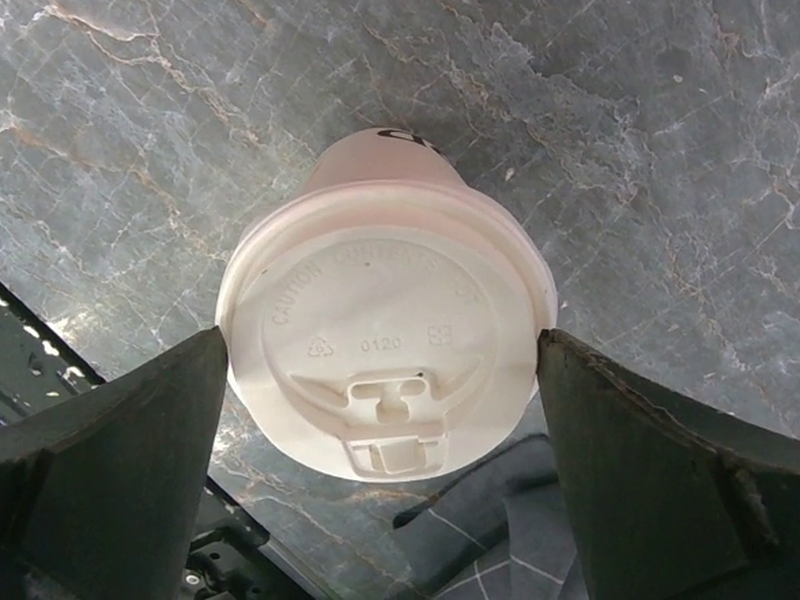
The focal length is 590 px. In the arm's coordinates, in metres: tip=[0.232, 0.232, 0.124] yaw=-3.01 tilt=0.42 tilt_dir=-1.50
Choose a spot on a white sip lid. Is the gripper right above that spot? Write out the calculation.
White sip lid: at (387, 304)
Going straight down, the gripper lands at: (379, 341)
Gap right in the image ≈ 0.002 m
Gap up in the image ≈ 0.012 m
Image right, in the arm's axes = (cos(yaw), sin(yaw)) = (cos(-3.01), sin(-3.01)) = (-0.991, -0.131)
Image up, in the arm's axes = (-sin(yaw), cos(yaw)) = (0.131, -0.991)
Move = gap right × image right + gap up × image up = 0.002 × (-0.991, -0.131) + 0.012 × (0.131, -0.991) = (0.000, -0.012) m
New position = tip + move = (0.232, 0.232) + (0.000, -0.012) = (0.232, 0.220) m
Distance to move = √(0.000² + (-0.012)²) = 0.012 m
Lined up (within 0.02 m)? 0.012 < 0.02, so yes
